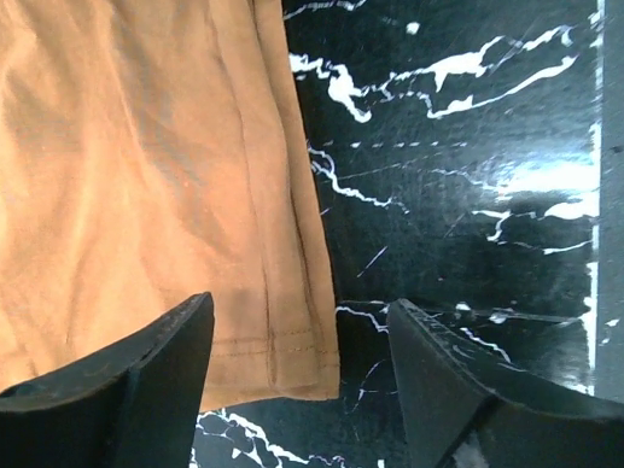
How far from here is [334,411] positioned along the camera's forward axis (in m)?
0.171

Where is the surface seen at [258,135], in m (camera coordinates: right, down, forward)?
(-0.019, -0.034, 0.166)

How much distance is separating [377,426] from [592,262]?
0.289 ft

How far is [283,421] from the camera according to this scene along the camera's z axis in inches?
7.09

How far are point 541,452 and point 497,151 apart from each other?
0.111m

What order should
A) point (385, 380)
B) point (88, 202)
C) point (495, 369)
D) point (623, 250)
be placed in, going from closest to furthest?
point (495, 369)
point (623, 250)
point (385, 380)
point (88, 202)

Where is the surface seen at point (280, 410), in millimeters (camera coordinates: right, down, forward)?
(-12, 69, 180)

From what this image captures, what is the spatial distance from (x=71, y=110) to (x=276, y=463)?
16.7cm

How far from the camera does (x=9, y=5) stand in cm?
19.5

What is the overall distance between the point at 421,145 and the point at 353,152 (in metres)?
0.024

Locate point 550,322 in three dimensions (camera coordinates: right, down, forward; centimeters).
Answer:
(7.2, 2.7, 14.1)

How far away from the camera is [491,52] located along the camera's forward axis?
147 mm

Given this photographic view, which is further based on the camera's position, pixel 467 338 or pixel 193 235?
pixel 193 235

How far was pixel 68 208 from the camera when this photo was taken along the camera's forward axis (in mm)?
202

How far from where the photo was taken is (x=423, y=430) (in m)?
0.105

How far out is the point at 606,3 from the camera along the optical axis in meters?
0.136

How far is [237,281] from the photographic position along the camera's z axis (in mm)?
169

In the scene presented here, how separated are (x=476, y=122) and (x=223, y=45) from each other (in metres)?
0.093

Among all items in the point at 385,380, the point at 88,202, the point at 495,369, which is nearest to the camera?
the point at 495,369

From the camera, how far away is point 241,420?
0.616 feet

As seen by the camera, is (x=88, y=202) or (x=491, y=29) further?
(x=88, y=202)

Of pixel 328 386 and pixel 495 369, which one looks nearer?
pixel 495 369

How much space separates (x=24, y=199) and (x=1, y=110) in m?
0.039
